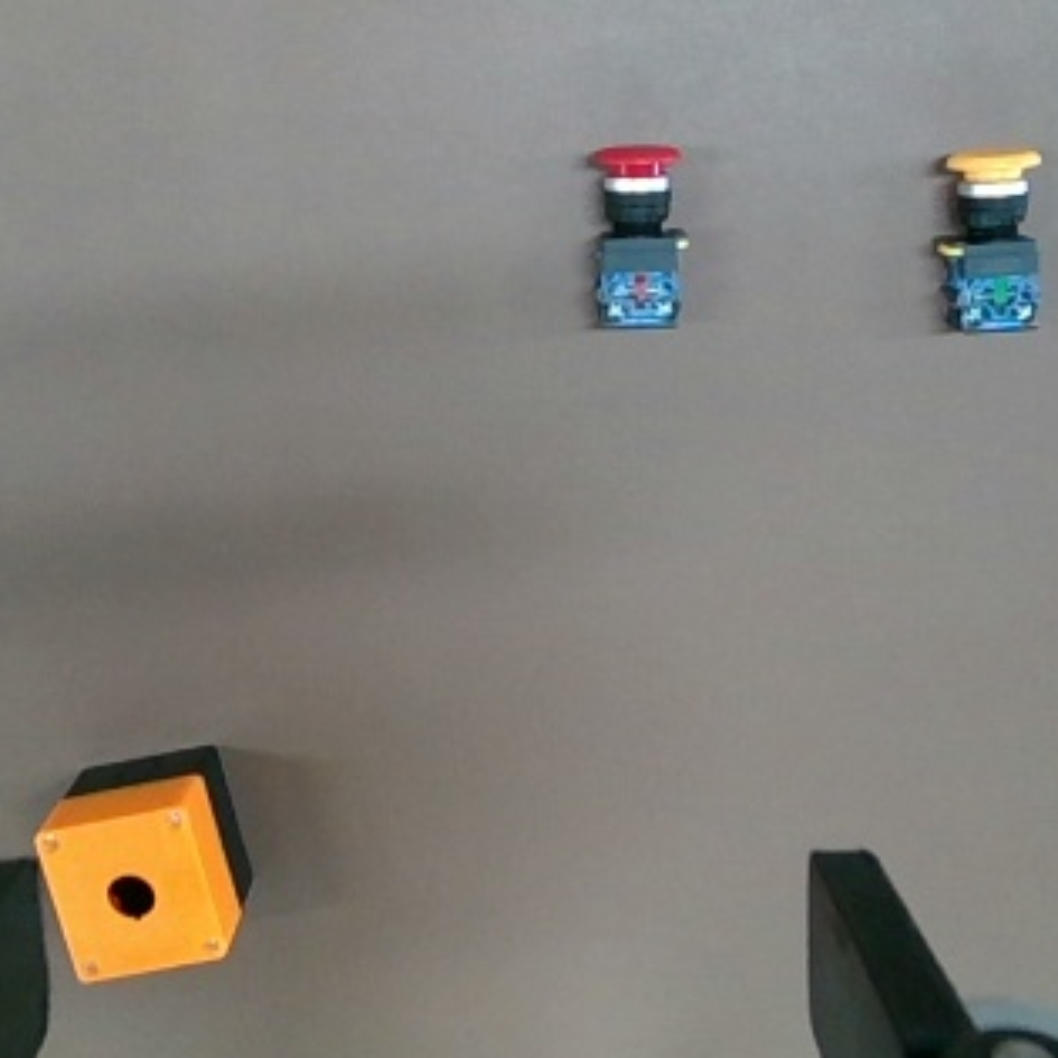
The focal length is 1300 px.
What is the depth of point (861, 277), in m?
0.586
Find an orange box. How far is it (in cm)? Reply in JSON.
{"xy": [142, 844], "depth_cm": 58.1}
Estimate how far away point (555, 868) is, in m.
0.649
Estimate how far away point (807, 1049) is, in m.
0.669
